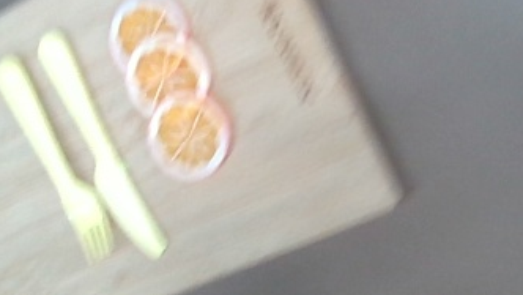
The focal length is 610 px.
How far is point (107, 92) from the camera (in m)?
0.425
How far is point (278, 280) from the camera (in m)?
0.431
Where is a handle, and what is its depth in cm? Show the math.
Position in the image: (18, 90)
Edge pixels: (3, 60), (65, 186)
Apparent span = √((65 − 3)² + (186 − 60)²) = 140 px
Real span ≈ 10.1 cm
Depth = focal length × real span ÷ apparent span = 610 × 10.1 ÷ 140 = 44.0 cm
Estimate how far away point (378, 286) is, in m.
0.417
